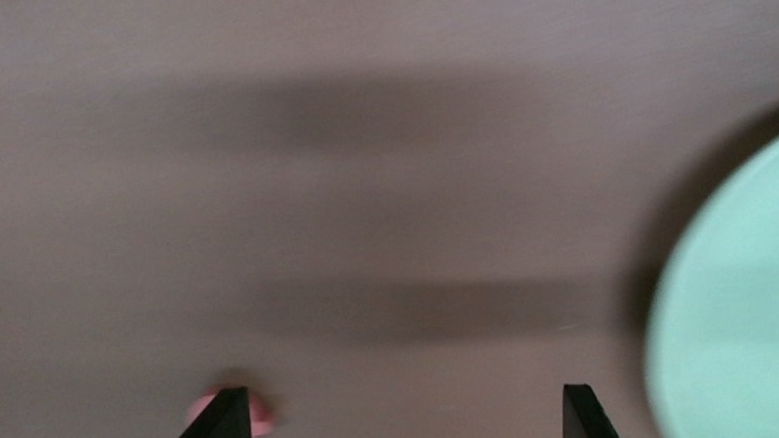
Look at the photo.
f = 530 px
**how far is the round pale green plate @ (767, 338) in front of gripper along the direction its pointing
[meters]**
0.056

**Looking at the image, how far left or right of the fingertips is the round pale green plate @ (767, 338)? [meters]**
right: 0.149

